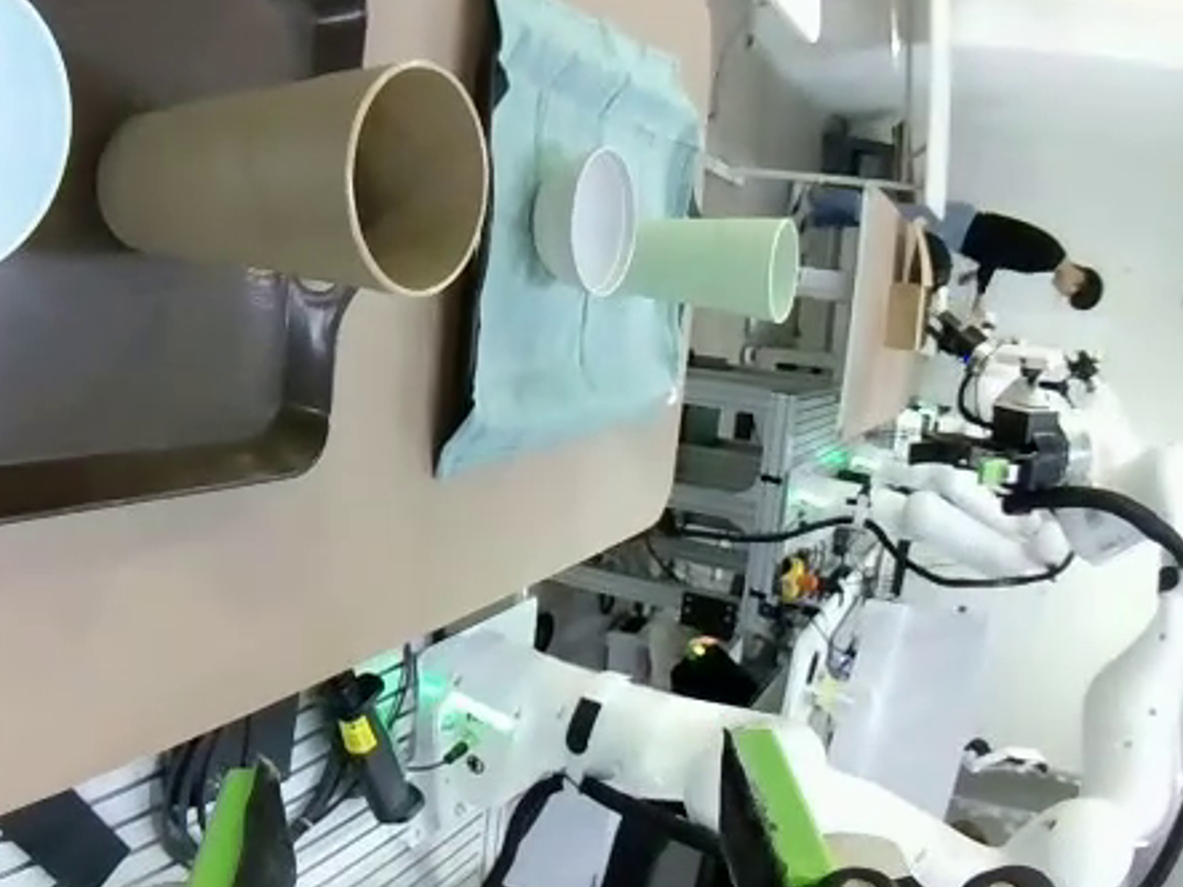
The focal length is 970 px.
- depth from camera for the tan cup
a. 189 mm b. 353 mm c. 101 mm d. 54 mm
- b
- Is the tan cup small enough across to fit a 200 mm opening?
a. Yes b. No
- a
